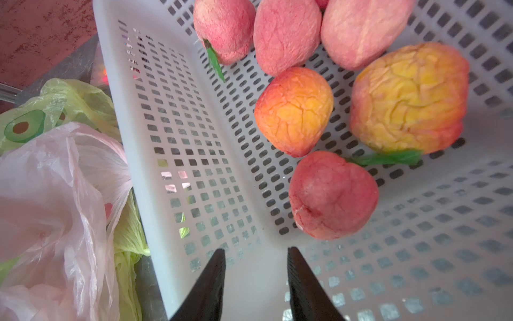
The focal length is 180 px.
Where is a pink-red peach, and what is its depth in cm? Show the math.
Position in the image: (334, 194)
Opposite edges: (311, 235), (348, 163)
Span in pixels = sqrt((348 - 311)^2 + (235 - 163)^2) = 81 px
Physical span ≈ 5.8 cm
Distance from the camera = focal length * physical span / span in pixels = 180 * 5.8 / 81 = 12.9 cm
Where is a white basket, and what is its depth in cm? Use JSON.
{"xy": [426, 263], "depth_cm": 11.4}
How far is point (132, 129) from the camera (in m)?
0.14
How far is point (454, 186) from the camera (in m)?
0.14
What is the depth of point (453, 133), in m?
0.11
